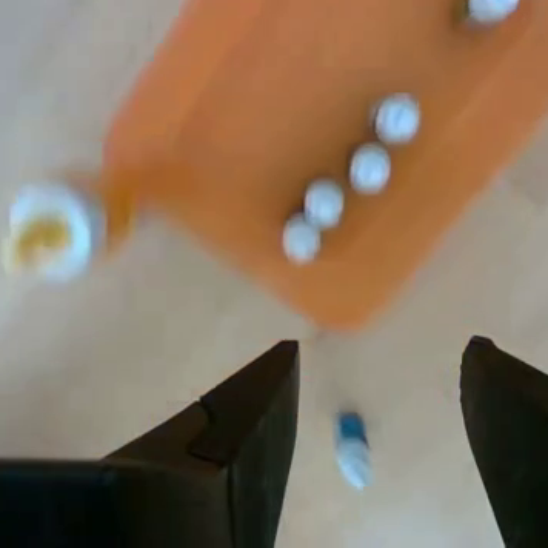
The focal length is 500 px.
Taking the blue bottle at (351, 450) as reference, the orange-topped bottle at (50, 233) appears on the left side in the photo.
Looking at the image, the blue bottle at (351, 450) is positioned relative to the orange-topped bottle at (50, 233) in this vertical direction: down.
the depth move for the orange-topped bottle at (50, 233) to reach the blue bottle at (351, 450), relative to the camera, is farther
